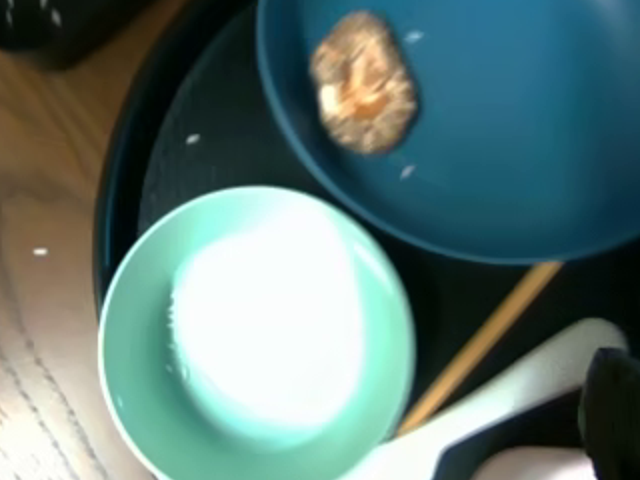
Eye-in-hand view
Hand placement for shoving the white spoon at pixel <497, 403> away from the gripper: right or left side of it, from the camera's view? Answer: left
Which side of the large dark blue bowl at pixel <497, 35> do I nudge, left or right, so it ends up farther from the middle of the image? Answer: left
